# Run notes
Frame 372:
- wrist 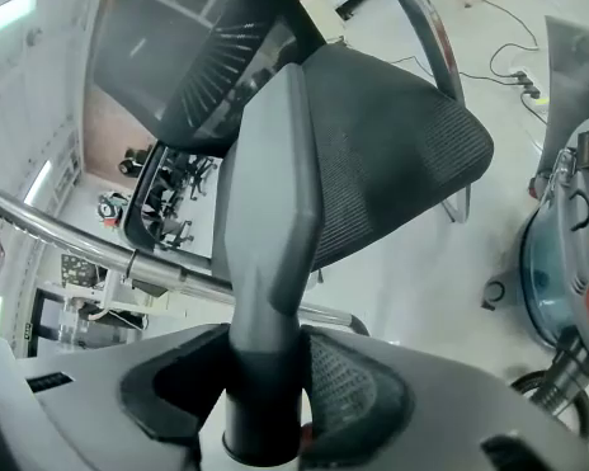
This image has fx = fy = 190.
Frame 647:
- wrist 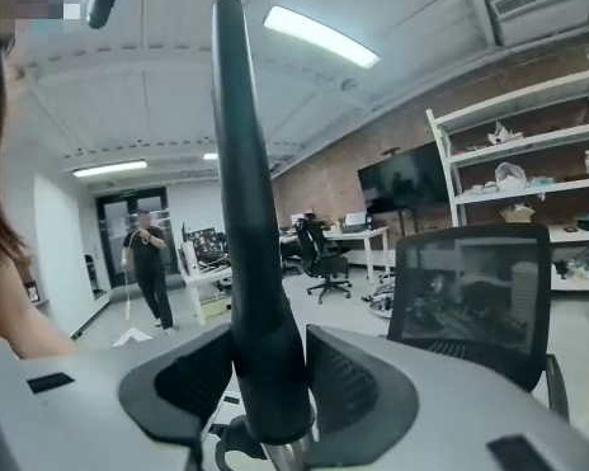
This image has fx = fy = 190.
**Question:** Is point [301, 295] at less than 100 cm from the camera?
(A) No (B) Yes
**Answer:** A

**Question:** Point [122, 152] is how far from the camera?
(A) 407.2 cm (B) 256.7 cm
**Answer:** B

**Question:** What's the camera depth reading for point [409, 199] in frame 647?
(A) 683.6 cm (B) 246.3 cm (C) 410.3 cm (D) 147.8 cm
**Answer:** B

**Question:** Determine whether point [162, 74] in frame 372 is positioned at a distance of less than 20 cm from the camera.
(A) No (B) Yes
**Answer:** A

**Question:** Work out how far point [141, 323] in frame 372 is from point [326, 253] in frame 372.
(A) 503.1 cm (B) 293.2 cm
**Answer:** A

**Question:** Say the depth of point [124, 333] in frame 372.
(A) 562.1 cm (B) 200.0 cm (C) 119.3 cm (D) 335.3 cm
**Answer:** D

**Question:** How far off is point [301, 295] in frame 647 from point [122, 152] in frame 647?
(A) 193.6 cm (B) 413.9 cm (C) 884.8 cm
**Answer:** B

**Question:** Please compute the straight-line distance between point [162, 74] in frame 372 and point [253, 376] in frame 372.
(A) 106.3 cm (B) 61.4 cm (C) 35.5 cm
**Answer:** B

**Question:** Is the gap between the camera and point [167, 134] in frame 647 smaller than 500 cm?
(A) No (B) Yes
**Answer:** B

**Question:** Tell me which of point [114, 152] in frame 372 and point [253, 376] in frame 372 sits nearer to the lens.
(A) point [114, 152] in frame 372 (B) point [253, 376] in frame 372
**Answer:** B

